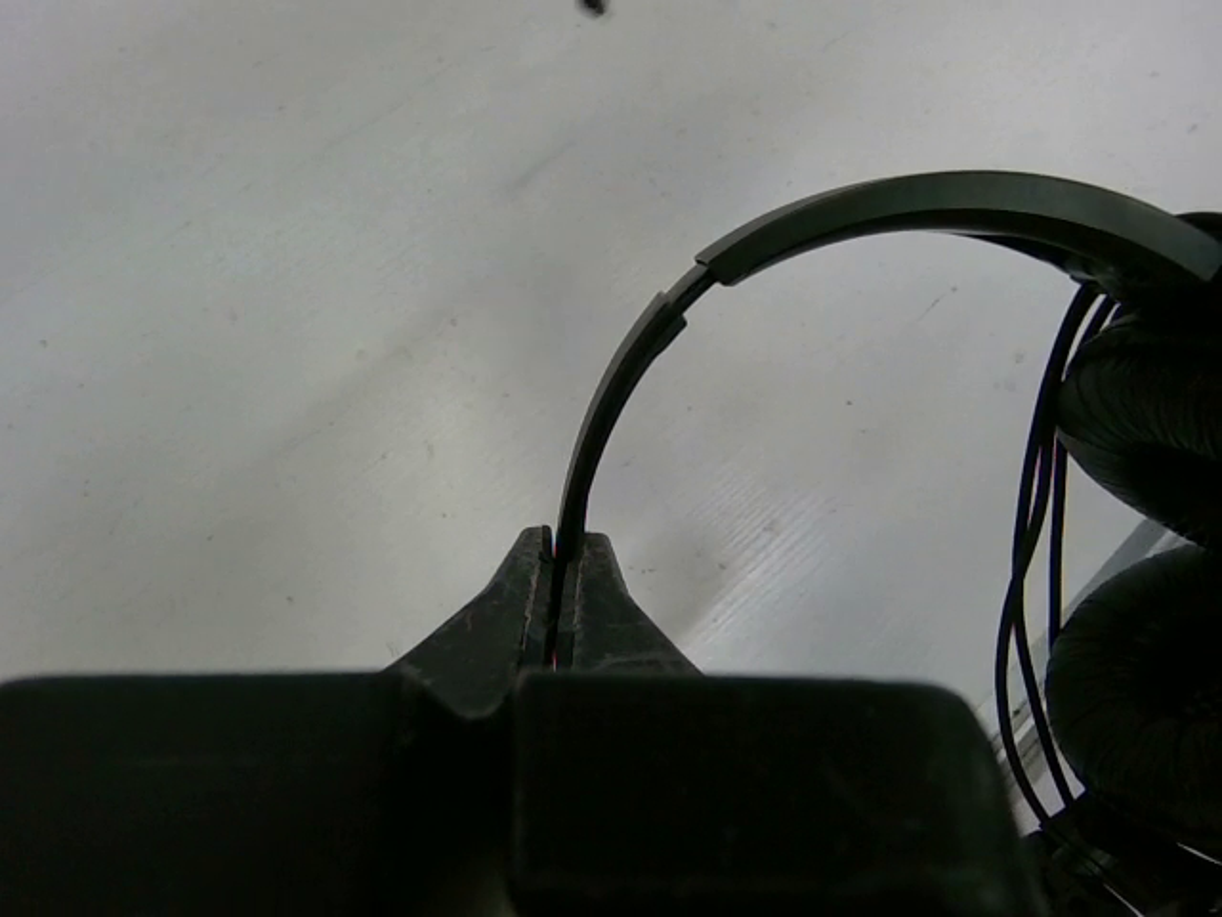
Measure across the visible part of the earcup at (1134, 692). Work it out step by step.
Real size ≈ 5.4 cm
Opposite edges: (1134, 566), (1134, 818)
Apparent size = 818 - 566 = 252 px
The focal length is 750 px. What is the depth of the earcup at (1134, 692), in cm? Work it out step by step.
Distance = focal length * real size / apparent size = 750 * 5.4 / 252 = 16.1 cm
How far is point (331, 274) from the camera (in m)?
0.31
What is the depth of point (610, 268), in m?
0.34
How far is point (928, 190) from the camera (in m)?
0.11
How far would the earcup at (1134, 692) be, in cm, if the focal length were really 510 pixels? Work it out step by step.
Distance = focal length * real size / apparent size = 510 * 5.4 / 252 = 10.9 cm
